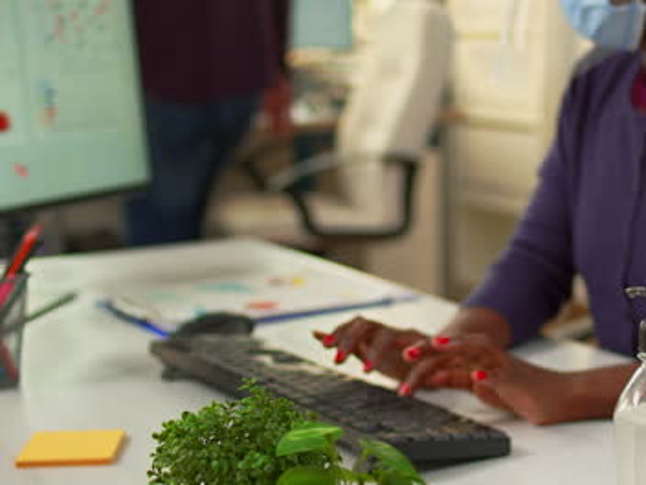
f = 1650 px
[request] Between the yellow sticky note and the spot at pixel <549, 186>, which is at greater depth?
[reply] spot at pixel <549, 186>
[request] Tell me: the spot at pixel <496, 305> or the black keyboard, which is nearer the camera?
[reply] black keyboard
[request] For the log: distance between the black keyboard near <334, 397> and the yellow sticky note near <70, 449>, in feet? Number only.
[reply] 0.8
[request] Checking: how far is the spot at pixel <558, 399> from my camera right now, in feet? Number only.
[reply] 4.9
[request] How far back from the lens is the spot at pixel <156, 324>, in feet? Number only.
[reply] 6.1
